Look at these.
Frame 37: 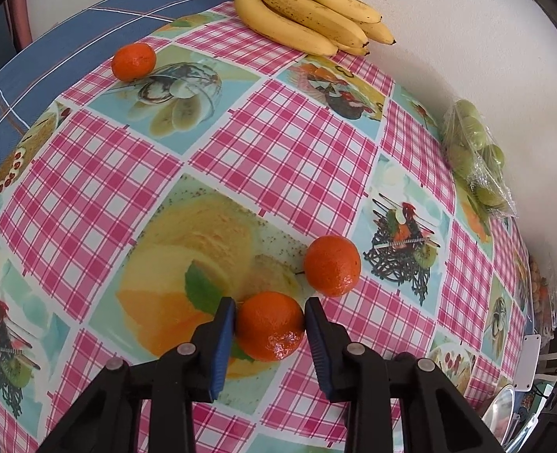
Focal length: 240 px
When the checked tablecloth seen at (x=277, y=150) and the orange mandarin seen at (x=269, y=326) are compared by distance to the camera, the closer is the orange mandarin.
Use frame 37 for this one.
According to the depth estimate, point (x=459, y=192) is 25.0 centimetres from the camera.
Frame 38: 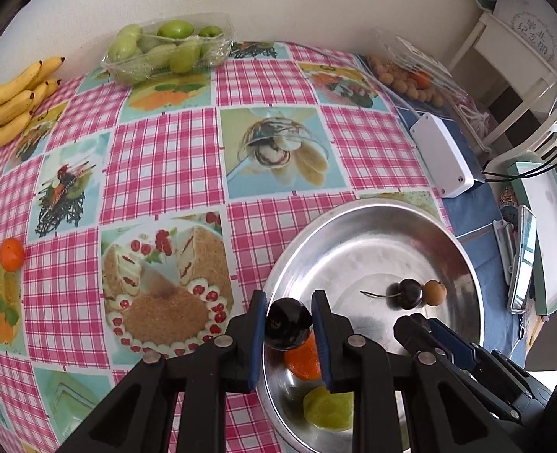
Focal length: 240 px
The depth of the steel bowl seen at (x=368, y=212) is 18.3 centimetres.
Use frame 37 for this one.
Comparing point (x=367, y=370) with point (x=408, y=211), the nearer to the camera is point (x=367, y=370).
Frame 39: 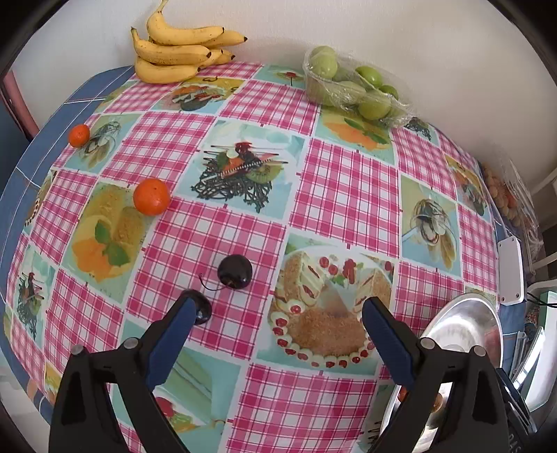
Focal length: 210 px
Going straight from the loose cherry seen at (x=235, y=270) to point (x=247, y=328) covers 4.9 centimetres.
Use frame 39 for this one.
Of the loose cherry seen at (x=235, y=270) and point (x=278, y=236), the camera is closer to the loose cherry seen at (x=235, y=270).
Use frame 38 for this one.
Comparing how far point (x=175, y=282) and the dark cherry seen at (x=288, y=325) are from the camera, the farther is point (x=175, y=282).
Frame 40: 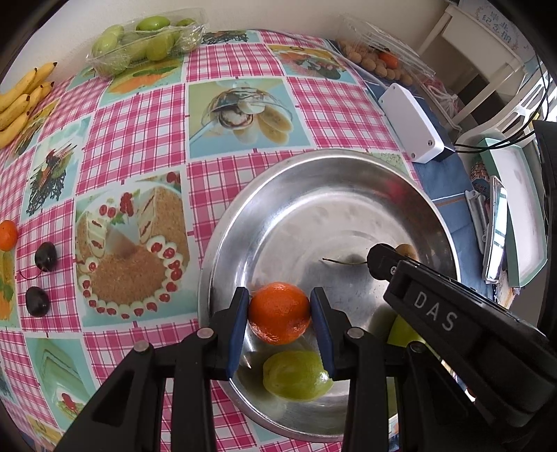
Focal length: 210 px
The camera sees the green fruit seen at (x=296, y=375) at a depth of 10.9 centimetres.
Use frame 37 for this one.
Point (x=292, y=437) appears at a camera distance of 11.2 centimetres.
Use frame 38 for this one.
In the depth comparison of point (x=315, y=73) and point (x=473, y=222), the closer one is point (x=473, y=222).
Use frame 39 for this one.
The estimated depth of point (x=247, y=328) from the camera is 16.4 centimetres.
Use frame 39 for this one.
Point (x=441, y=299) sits 18.8 centimetres from the camera.
